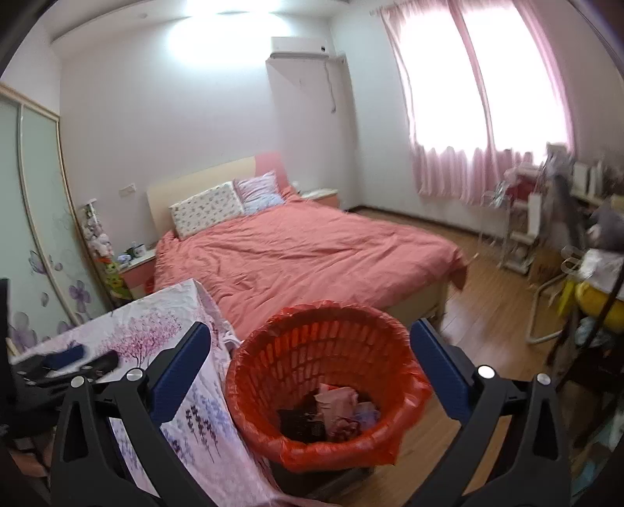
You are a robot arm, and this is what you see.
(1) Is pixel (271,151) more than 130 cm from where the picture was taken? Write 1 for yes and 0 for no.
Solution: 1
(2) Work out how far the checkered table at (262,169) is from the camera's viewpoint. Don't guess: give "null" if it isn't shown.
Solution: null
